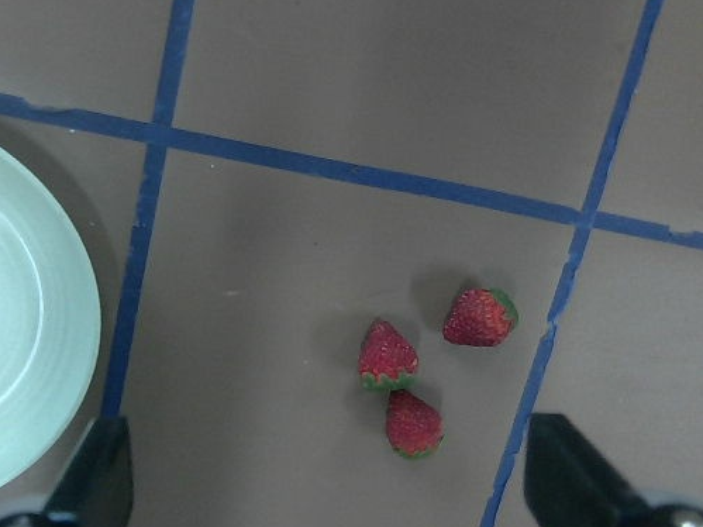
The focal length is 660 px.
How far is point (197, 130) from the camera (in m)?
0.318
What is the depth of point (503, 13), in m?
0.329
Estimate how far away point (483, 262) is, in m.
0.363
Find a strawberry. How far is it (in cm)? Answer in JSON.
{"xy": [482, 319], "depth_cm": 34.2}
